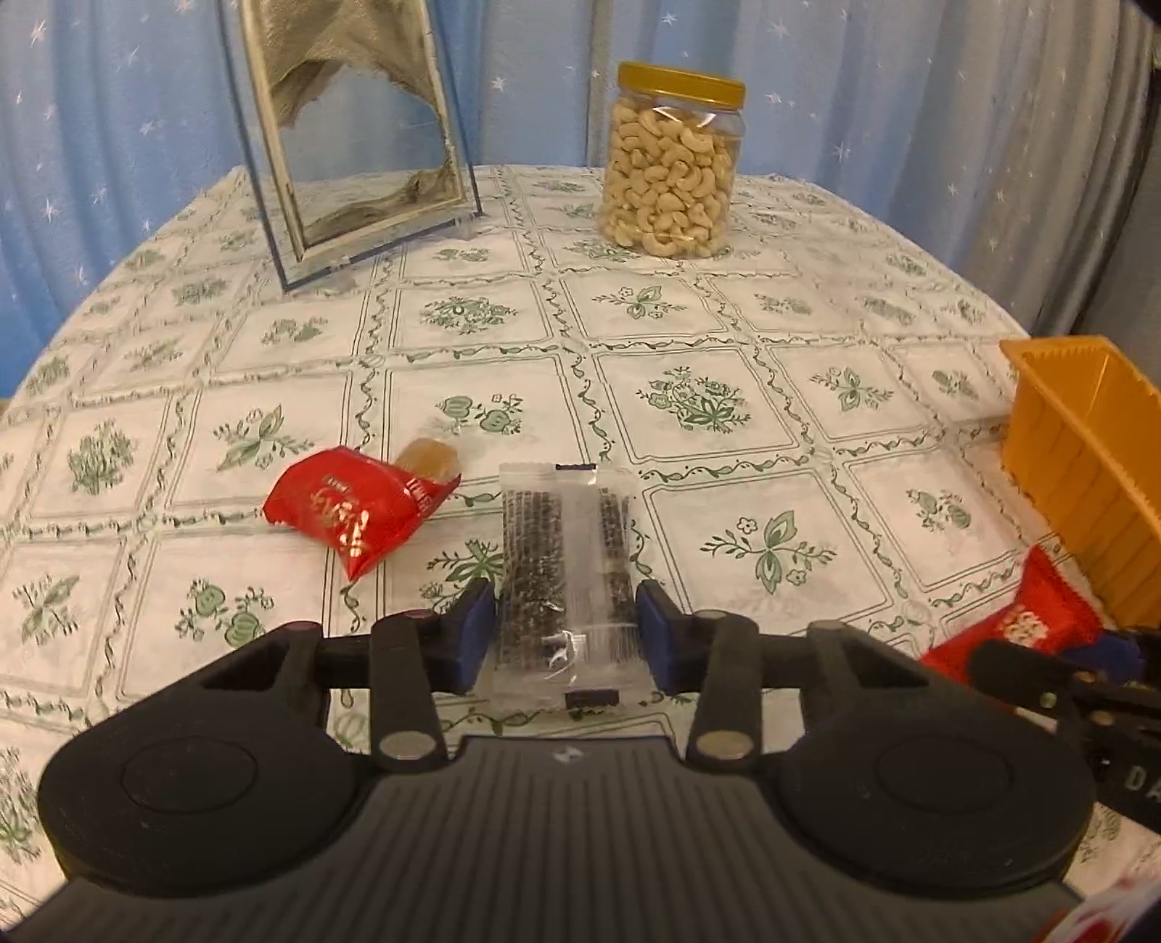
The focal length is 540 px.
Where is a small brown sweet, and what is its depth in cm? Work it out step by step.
Location: (429, 458)
Endpoints: (404, 446), (460, 474)
Apparent span = √((460 - 404)² + (474 - 446)²) = 63 px
True span ≈ 2.5 cm
Depth = focal length × true span / apparent span = 540 × 2.5 / 63 = 21.4 cm
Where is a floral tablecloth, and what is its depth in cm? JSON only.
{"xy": [688, 392], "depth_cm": 25.1}
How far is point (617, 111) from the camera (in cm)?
32.1
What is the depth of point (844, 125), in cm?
64.0
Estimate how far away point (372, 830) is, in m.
0.044
